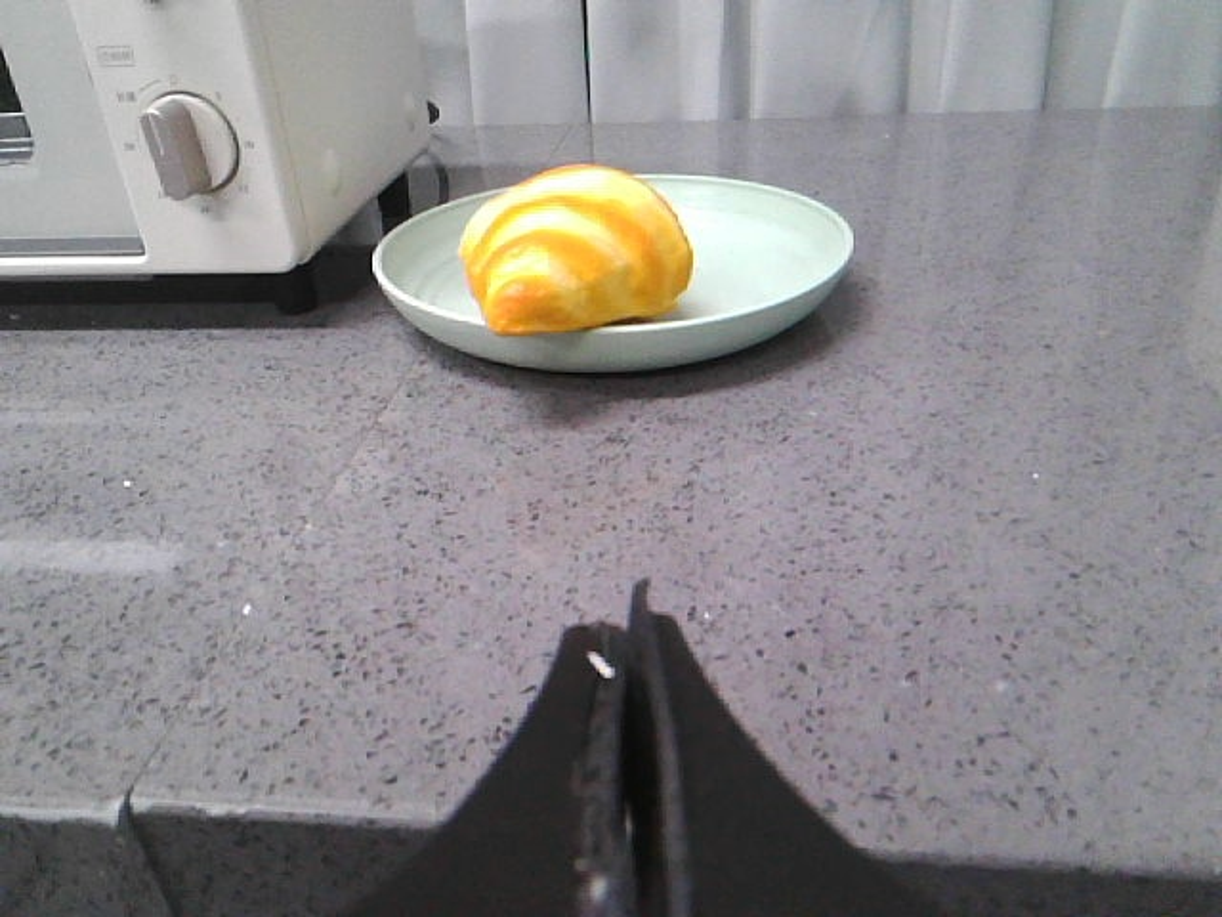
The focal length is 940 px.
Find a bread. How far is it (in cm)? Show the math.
Position in the image: (575, 251)
Edges: (462, 265), (683, 231)
Size in pixels = sqrt((683 - 462)^2 + (265 - 231)^2) = 224 px
Physical size ≈ 7.8 cm
Distance from the camera = focal length * physical size / size in pixels = 940 * 7.8 / 224 = 32.7 cm
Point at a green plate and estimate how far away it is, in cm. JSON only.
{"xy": [764, 268], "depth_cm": 40.8}
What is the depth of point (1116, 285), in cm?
39.4
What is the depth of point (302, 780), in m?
0.191
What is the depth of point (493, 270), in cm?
29.7
